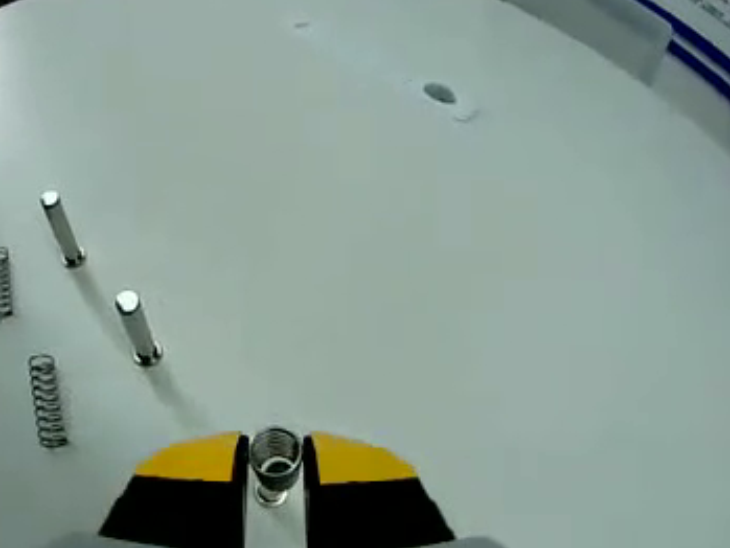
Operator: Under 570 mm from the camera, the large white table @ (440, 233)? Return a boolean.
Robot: true
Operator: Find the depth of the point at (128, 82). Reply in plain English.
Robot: The distance between the camera and the point at (128, 82) comes out to 370 mm.
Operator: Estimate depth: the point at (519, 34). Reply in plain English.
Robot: The scene depth at the point at (519, 34) is 692 mm.
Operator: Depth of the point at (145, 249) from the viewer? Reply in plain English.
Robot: The distance from the camera to the point at (145, 249) is 264 mm.
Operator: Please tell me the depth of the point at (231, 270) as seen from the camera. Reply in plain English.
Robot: Measured from the camera, the point at (231, 270) is 271 mm away.
